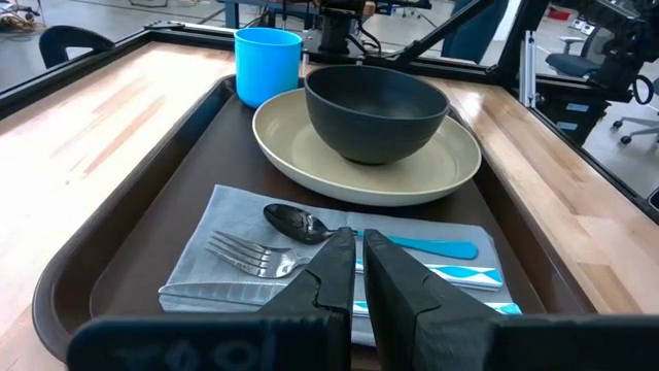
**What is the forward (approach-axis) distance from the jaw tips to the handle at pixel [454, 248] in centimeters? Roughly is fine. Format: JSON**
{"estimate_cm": 14}

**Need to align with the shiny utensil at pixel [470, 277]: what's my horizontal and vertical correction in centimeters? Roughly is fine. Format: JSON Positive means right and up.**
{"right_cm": 9, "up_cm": -9}

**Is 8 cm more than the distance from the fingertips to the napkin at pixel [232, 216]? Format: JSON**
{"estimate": false}

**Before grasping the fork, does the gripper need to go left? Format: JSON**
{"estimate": true}

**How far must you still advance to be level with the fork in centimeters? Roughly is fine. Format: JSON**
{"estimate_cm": 12}

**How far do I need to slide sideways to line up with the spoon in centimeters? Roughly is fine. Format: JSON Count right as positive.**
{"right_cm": -4}

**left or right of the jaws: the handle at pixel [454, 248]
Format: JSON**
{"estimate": "right"}

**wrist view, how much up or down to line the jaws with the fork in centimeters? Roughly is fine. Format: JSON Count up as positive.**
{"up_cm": -8}

